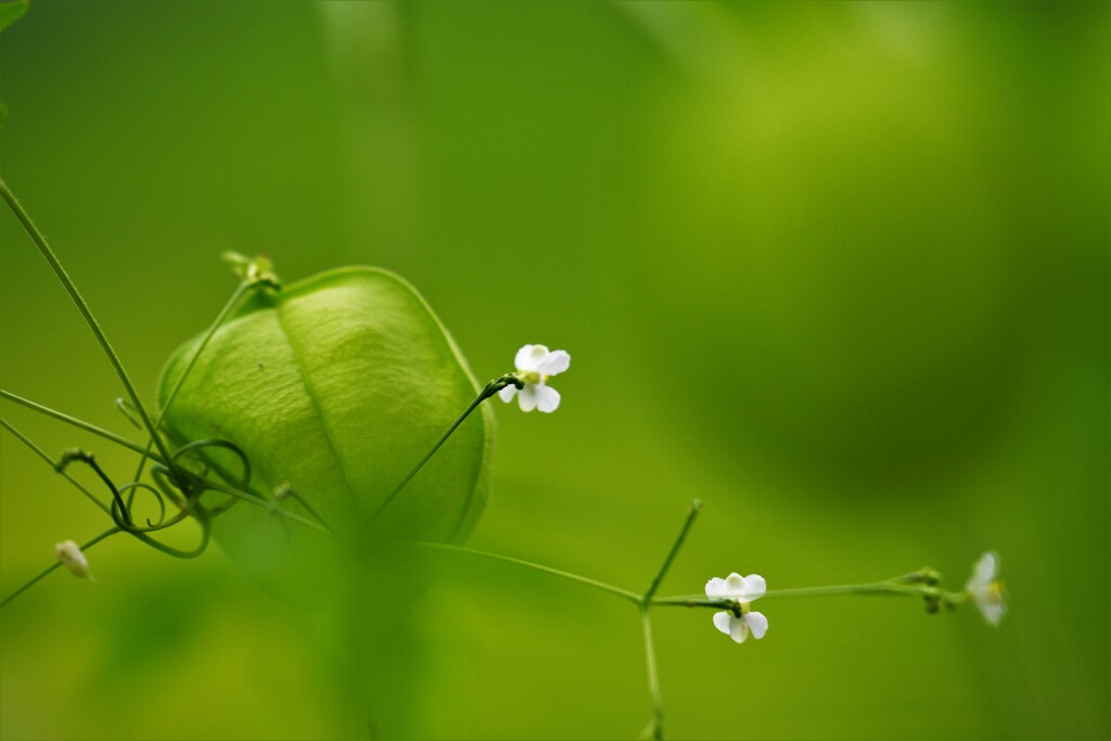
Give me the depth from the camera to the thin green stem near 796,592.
approx. 0.137 meters

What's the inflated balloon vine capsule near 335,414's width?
approx. 0.029 meters

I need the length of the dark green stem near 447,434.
approx. 0.016 meters

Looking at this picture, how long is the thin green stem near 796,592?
approx. 0.024 meters

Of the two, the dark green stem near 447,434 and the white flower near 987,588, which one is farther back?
the white flower

